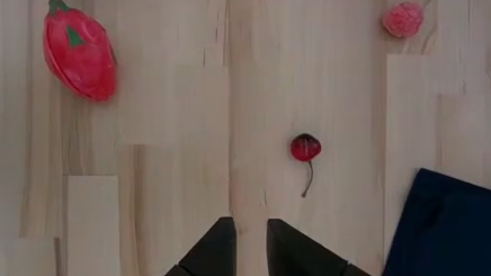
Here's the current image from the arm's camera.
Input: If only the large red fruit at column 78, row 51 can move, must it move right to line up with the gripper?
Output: yes
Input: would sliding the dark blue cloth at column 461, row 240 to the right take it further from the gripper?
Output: yes
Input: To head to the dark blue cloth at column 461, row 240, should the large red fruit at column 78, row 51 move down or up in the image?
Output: down
